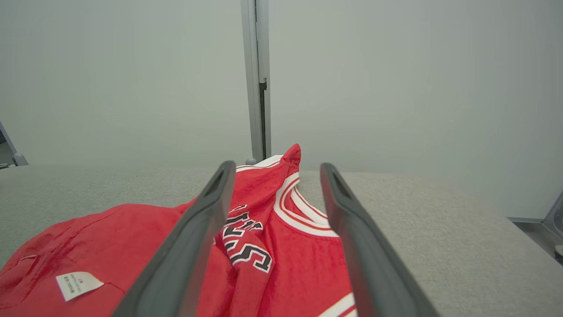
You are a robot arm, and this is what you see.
### Now find how far the jersey near (282, 255) is from the surface at (275, 176). Round it. Say it as you would aloud.
Twelve centimetres.

### Now find how far the surface at (237, 273) is from the surface at (482, 73). Round it. Say it as you would aloud.
Seventy-four centimetres.

### Now find how far the surface at (143, 252) is from the surface at (208, 228). Round it. Say it as you would aloud.
Nineteen centimetres.

